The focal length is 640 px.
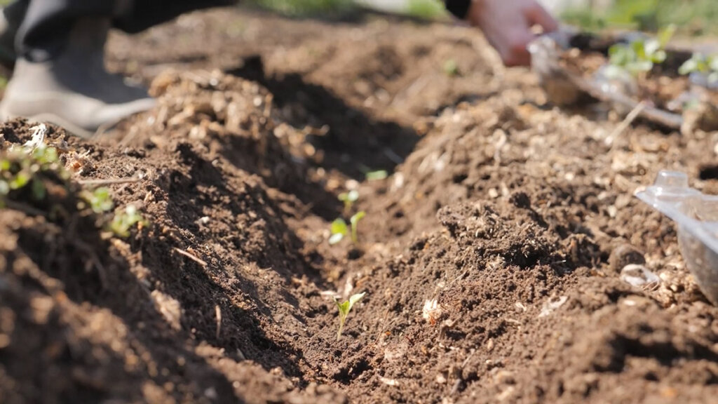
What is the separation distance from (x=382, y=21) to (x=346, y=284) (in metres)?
5.50

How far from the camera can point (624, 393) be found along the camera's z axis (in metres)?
1.28

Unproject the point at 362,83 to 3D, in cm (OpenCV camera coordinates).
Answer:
(3, -84, 460)

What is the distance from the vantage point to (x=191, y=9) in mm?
4039

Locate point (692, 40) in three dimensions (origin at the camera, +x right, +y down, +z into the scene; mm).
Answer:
(2669, -1294, 5152)

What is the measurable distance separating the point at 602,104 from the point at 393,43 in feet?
8.24

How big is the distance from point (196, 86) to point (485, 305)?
1.92 metres

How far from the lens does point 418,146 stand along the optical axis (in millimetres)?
3508

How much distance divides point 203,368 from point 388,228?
1.39 m

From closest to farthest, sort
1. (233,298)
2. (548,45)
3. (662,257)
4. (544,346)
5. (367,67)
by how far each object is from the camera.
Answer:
(544,346) < (233,298) < (662,257) < (548,45) < (367,67)

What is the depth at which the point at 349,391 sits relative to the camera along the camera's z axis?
1.68 metres

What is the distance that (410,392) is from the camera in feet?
5.38

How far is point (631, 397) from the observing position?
4.17 feet

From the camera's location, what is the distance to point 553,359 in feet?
4.72

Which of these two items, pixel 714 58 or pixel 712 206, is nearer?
pixel 712 206

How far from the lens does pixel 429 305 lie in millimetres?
1855

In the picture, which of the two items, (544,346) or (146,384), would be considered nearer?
(146,384)

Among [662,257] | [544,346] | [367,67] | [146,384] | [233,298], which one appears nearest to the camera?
[146,384]

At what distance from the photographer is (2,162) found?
1.28 meters

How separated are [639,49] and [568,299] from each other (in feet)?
6.86

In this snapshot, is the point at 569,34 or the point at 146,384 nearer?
the point at 146,384

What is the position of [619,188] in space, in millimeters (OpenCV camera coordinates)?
(1015, -53, 2508)

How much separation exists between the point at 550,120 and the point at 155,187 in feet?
6.55
